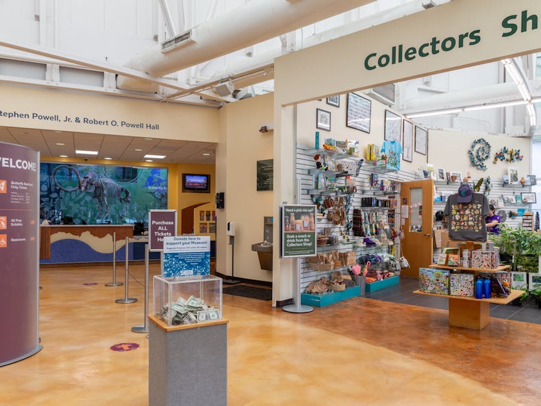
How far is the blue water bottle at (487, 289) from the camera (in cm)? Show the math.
Edge pixels: (486, 277), (487, 298)
True span ≈ 25.5 cm
Span in pixels = √((487 − 486)² + (298 − 277)²) = 21 px
Focal length ≈ 430 px
Depth = focal length × true span / span in pixels = 430 × 25.5 / 21 = 522.1 cm
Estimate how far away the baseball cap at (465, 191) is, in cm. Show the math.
Edge pixels: (465, 182), (465, 203)
True span ≈ 28.1 cm
Span in pixels = 203 − 182 = 21 px
Depth = focal length × true span / span in pixels = 430 × 28.1 / 21 = 575.4 cm
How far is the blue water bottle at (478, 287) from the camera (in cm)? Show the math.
Edge pixels: (478, 277), (479, 298)
True span ≈ 26.3 cm
Span in pixels = √((479 − 478)² + (298 − 277)²) = 21 px
Depth = focal length × true span / span in pixels = 430 × 26.3 / 21 = 538.5 cm
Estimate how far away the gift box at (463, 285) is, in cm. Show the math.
Edge pixels: (449, 285), (474, 285)
True span ≈ 30.4 cm
Span in pixels = 474 − 449 = 25 px
Depth = focal length × true span / span in pixels = 430 × 30.4 / 25 = 522.9 cm
